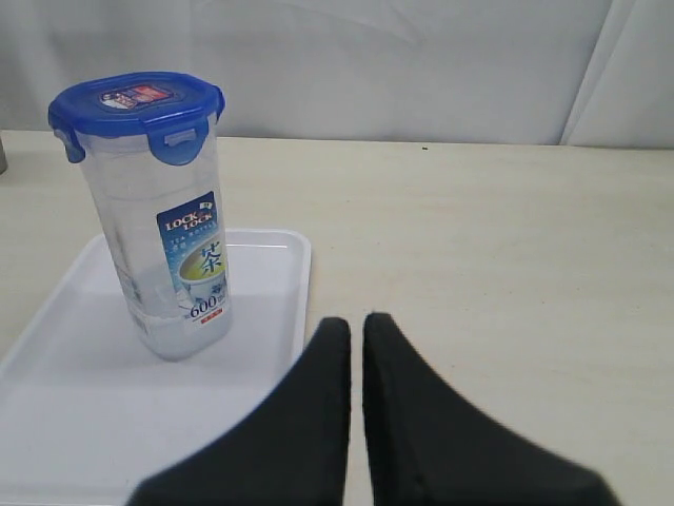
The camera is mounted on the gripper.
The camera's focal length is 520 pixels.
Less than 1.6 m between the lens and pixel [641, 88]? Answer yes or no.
Yes.

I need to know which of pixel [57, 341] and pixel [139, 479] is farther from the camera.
pixel [57, 341]

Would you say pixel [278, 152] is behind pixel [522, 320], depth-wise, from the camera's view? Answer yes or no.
Yes.

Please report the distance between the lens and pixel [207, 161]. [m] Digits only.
0.296

